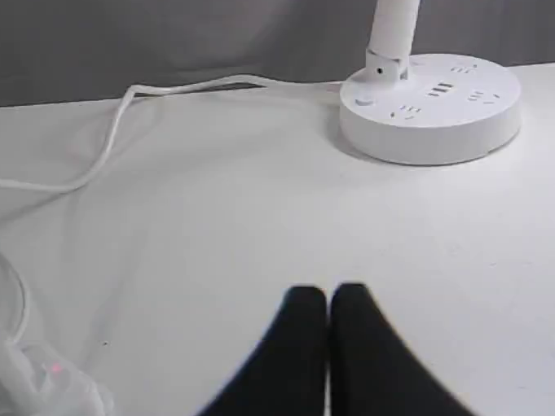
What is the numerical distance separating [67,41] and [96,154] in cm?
92.8

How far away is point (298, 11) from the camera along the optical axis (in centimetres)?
141.7

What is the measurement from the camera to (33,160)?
0.642 meters

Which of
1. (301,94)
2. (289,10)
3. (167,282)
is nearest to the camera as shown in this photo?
(167,282)

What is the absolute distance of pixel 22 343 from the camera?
1.444 feet

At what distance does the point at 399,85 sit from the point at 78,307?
309 millimetres

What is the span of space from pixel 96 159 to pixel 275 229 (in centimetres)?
19.5

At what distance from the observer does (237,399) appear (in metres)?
0.082

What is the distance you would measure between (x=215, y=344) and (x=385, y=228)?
0.472 feet

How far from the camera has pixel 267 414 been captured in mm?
78

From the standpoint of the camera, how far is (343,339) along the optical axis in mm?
96

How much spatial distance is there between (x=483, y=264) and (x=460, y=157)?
123 millimetres

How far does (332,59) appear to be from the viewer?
1461mm

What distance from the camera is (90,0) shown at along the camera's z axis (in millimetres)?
1432

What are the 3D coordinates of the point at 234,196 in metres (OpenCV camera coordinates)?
(-0.032, -0.009, 0.550)

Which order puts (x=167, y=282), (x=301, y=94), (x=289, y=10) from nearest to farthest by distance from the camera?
(x=167, y=282)
(x=301, y=94)
(x=289, y=10)

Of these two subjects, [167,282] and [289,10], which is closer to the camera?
[167,282]

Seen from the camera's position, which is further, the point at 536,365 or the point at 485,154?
the point at 485,154

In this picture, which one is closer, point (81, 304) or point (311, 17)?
point (81, 304)

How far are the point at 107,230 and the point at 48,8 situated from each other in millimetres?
1050

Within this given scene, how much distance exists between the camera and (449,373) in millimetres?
380

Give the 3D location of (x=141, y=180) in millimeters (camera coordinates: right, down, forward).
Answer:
(-108, -22, 589)

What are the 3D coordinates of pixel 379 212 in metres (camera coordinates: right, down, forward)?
(0.071, 0.003, 0.510)
